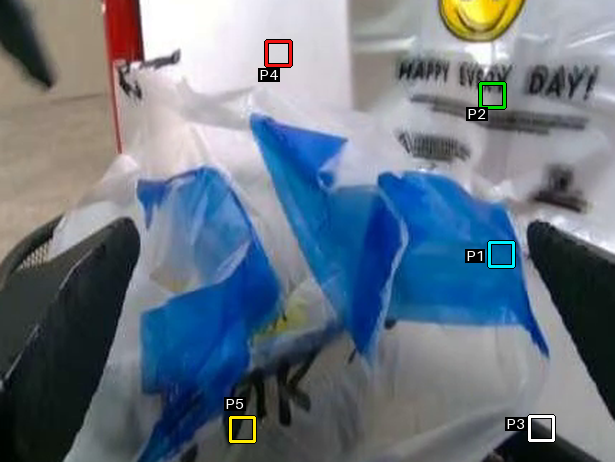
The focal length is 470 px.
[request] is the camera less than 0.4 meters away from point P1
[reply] Yes.
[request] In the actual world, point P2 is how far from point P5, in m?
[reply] 0.333 meters.
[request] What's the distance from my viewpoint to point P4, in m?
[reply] 0.685 meters.
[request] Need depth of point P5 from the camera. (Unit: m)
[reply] 0.202 meters.
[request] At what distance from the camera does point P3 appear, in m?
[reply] 0.493 meters.
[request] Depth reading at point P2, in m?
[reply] 0.424 meters.
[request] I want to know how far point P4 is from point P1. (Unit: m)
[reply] 0.534 meters.
